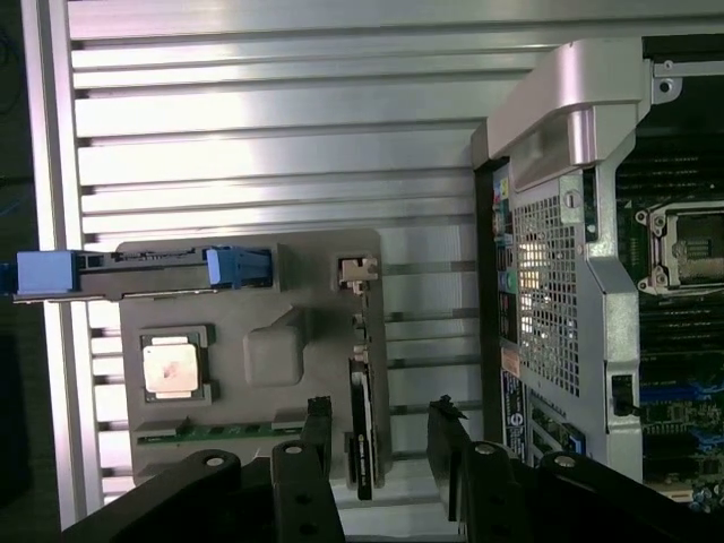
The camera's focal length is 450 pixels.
* **camera range to the point at (304, 514):** 79 millimeters.
* **relative depth the point at (699, 223) wrt the point at (613, 293):** 148 millimeters.
* **farther item, the point at (276, 326) vs the point at (489, 519):** The point at (276, 326).
